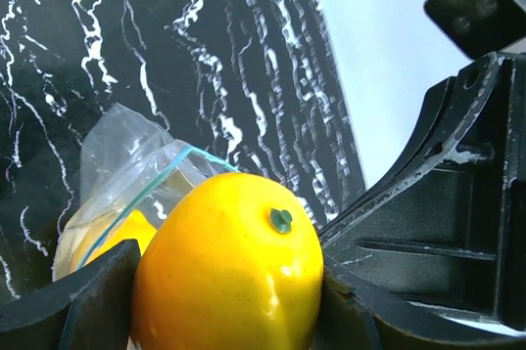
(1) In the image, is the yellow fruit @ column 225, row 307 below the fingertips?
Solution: yes
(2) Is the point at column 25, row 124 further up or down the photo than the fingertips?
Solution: up
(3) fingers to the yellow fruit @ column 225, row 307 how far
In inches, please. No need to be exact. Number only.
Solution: 2
